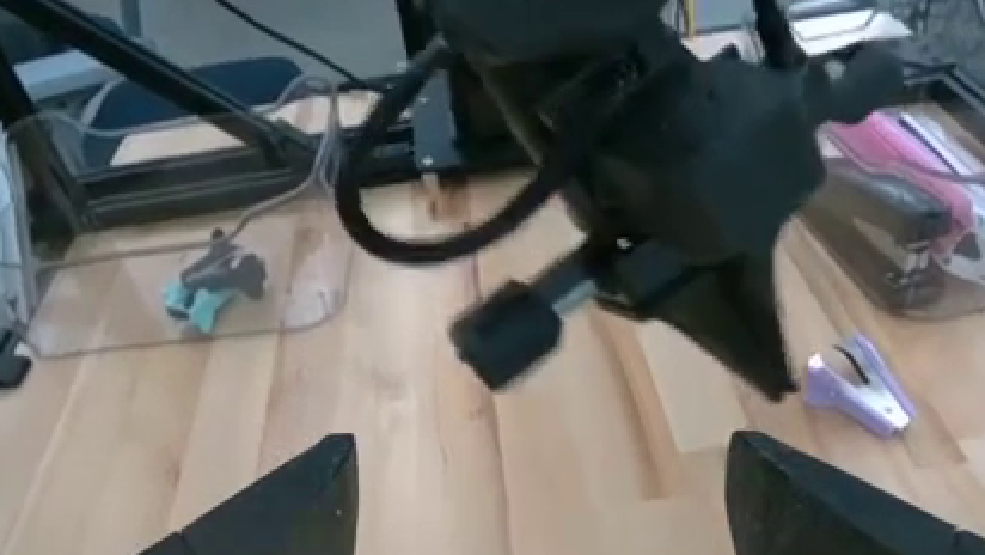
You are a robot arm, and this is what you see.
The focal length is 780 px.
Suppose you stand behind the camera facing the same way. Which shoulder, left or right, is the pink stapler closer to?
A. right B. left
A. right
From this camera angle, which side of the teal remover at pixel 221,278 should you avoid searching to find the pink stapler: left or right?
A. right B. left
B. left
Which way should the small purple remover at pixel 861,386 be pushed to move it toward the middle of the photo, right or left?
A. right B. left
B. left
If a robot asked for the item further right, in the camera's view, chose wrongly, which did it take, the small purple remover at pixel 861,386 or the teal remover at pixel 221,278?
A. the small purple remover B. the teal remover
B. the teal remover
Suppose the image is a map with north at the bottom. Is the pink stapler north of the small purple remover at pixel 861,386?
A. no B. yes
A. no
